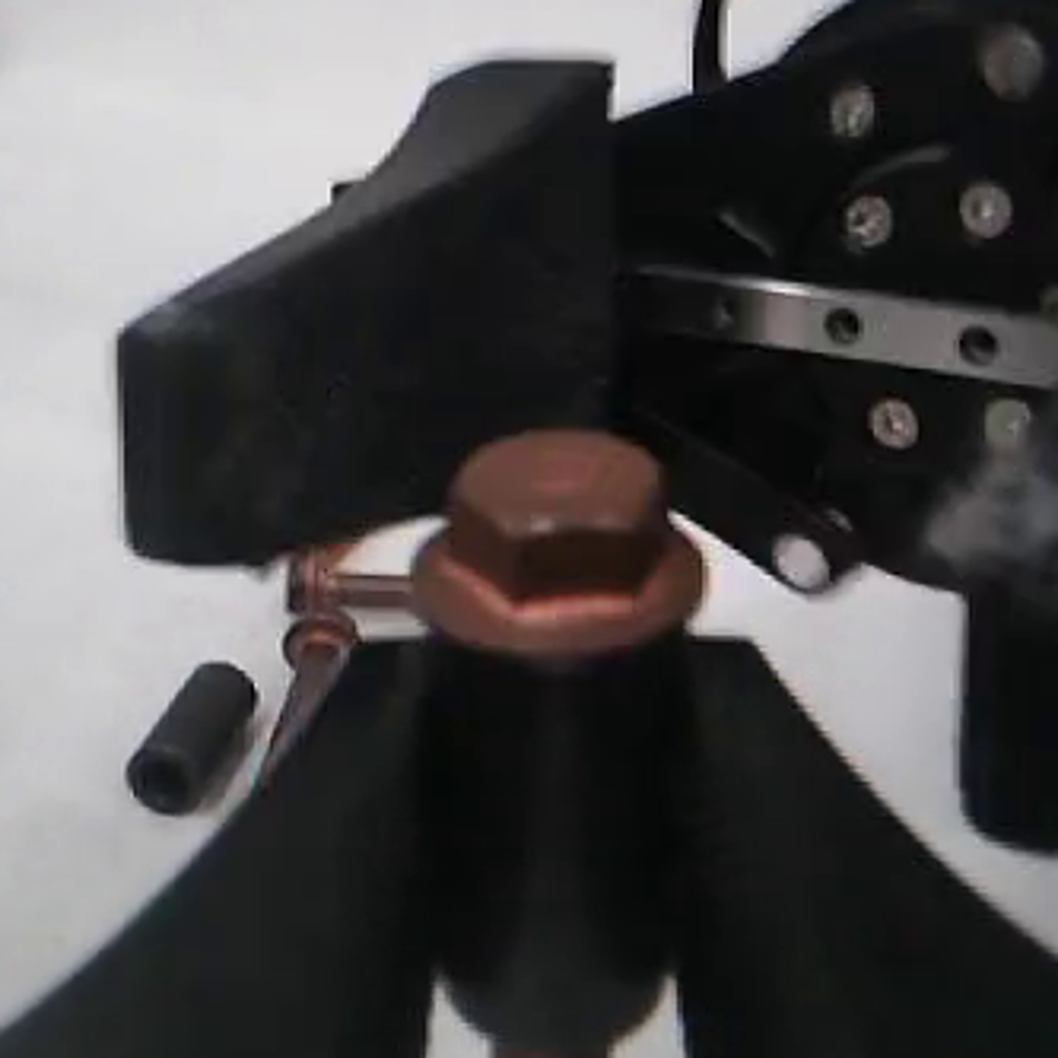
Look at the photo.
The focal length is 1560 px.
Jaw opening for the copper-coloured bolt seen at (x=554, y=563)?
1.9 cm.
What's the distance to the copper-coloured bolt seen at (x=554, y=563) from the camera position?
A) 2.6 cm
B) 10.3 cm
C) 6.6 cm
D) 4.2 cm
B
